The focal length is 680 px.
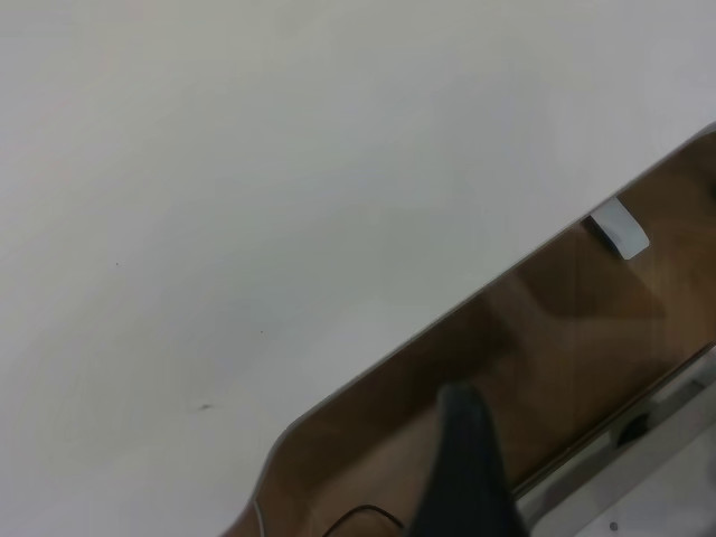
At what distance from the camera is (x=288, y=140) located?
0.47m

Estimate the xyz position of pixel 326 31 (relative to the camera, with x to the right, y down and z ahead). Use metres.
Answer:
(-0.029, -0.177, 0.496)

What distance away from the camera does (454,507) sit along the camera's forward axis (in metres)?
0.09

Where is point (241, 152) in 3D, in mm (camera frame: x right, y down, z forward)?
(-86, -86, 474)

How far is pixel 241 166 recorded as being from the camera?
18.53 inches

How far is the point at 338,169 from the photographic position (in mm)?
469

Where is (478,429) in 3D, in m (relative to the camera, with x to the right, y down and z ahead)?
(0.017, 0.024, 0.107)

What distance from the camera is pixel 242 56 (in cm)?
49.2

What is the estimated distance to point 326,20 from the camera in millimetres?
498

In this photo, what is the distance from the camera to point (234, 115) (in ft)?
1.58

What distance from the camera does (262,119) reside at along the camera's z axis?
0.48 meters

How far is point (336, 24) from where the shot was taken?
498 millimetres
